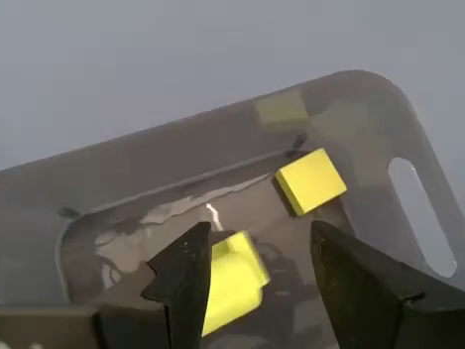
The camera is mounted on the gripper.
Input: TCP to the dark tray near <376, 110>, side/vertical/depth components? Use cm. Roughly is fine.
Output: 6 cm right, then 4 cm up, then 6 cm forward.
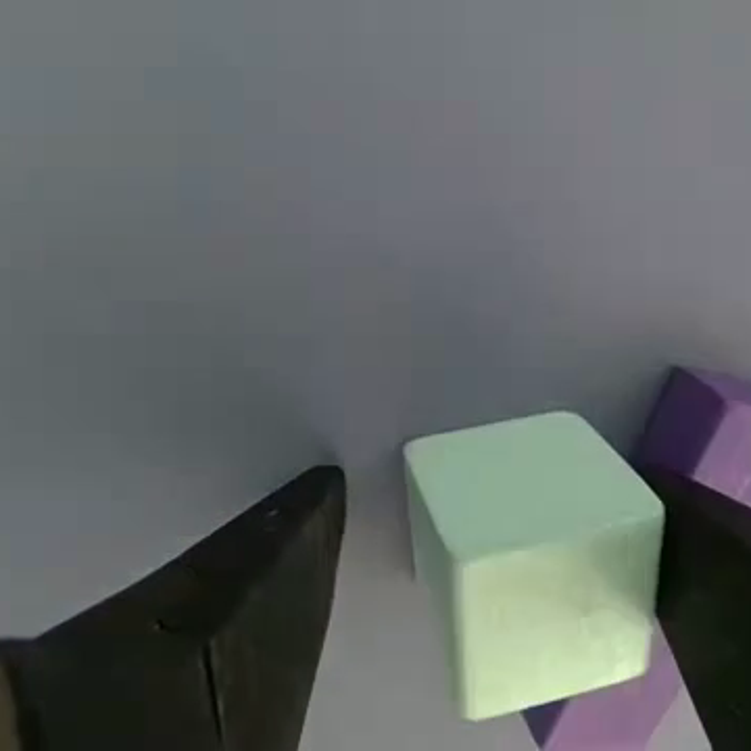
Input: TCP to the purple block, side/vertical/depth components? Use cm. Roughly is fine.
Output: 4 cm right, then 1 cm up, then 0 cm forward.
